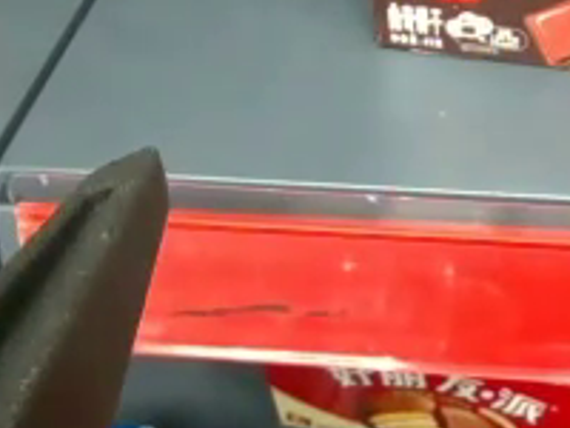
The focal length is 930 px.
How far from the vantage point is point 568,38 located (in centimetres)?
25.2

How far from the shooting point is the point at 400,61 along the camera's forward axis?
0.27 m

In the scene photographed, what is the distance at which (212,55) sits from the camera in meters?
0.29

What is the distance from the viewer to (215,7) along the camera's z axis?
307 millimetres

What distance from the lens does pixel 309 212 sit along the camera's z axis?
244mm

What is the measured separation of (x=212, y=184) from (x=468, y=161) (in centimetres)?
6.7

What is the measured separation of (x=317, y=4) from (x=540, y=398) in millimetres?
318

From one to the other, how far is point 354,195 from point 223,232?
0.03 metres

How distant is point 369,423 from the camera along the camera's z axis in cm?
60.5

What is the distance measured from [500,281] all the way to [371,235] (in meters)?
0.03

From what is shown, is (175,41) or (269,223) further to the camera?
(175,41)

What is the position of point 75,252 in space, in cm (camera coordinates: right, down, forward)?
(-2.2, 0.4, 10.6)

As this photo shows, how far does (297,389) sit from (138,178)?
0.50 meters

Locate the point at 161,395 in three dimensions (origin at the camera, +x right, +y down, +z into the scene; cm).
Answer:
(-8.2, 12.4, 66.3)

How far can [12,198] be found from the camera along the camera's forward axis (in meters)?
0.27

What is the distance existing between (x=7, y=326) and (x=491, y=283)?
6.02 inches

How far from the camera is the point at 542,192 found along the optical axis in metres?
0.23

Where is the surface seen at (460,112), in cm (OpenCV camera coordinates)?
(4.8, -2.8, 25.3)

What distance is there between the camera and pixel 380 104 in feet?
0.86
